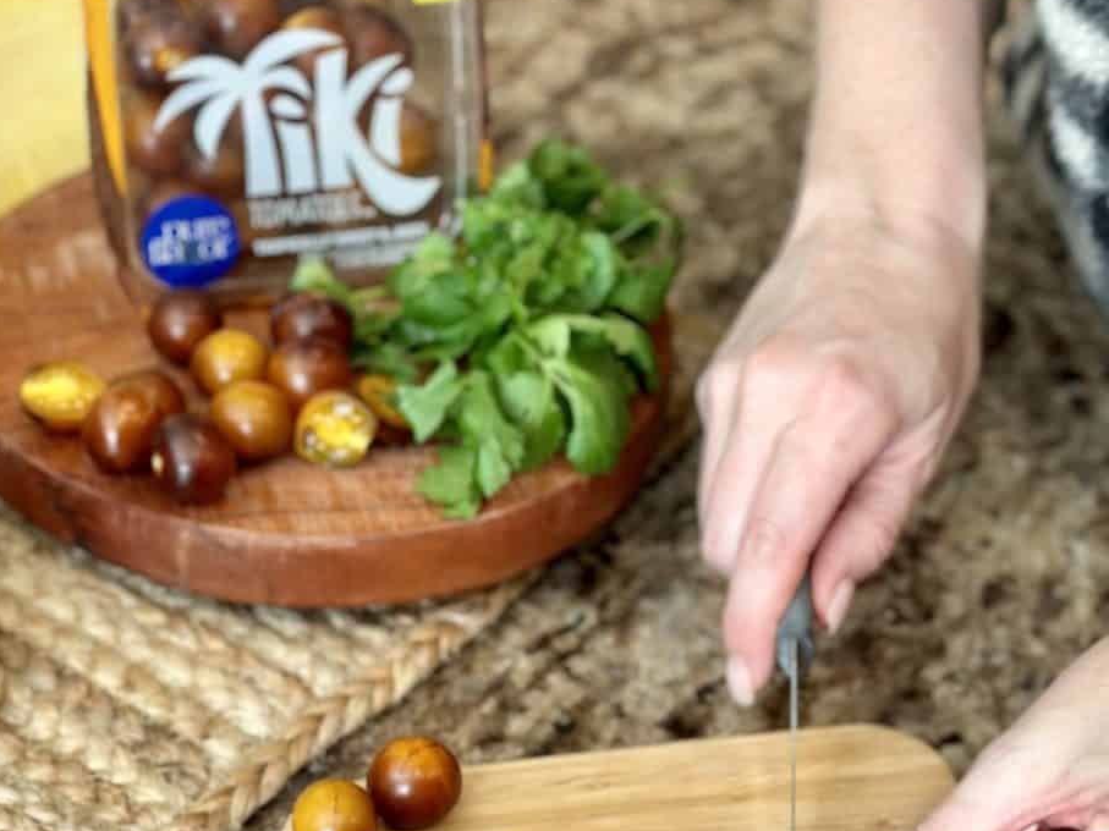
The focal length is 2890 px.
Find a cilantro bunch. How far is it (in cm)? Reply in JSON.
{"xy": [522, 324], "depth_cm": 94.2}
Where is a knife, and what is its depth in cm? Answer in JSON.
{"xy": [792, 667], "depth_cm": 83.0}
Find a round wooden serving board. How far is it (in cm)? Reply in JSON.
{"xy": [269, 501], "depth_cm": 92.6}
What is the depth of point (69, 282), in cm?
102.3
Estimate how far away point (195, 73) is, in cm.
95.8
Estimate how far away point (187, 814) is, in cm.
85.0
